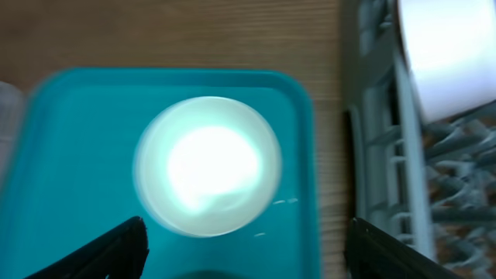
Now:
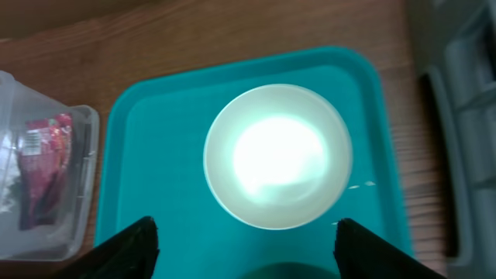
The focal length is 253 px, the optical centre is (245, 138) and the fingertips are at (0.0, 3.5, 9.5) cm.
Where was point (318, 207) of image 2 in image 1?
[244, 217]
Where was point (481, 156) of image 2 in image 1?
[378, 184]
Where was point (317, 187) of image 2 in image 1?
[247, 198]
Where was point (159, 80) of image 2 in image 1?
[98, 71]
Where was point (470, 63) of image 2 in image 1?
[378, 108]
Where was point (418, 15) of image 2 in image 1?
[348, 60]
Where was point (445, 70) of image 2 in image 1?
[361, 110]
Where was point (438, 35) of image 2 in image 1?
[360, 80]
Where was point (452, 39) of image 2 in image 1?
[369, 85]
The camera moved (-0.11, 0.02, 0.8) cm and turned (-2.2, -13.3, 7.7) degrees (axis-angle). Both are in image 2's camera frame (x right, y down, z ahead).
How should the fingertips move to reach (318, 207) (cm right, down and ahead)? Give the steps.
Match in image 1: (244, 217)
Lens distortion: small
With the camera's turn undone = (244, 217) rotated by (2.2, 13.3, -7.7) degrees = (314, 204)
Shift in x = 314 - 318 = -4 px, too small to triangulate
Estimated depth ≈ 19.4 cm
Right of the camera = (x - centre x) * depth / focal length = (318 - 245) * 19.4 / 253 = 5.6 cm
Down from the camera = (y - centre y) * depth / focal length = (207 - 138) * 19.4 / 253 = 5.3 cm
Offset = (right, down, depth) - fingertips = (5.6, 5.3, 19.4) - (0.0, 3.5, 9.5) = (5.6, 1.8, 9.9) cm
Would the fingertips close on that exact spot? no
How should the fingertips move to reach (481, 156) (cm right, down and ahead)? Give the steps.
Match in image 1: (378, 184)
Lens distortion: small, but the point shifts too little to triangulate reliably
Estimated depth ≈ 16.1 cm
Right of the camera ≈ 15.2 cm
Down from the camera ≈ 1.2 cm
Offset = (right, down, depth) - fingertips = (15.2, 1.2, 16.1) - (0.0, 3.5, 9.5) = (15.2, -2.3, 6.6) cm
Would the fingertips close on that exact spot? no
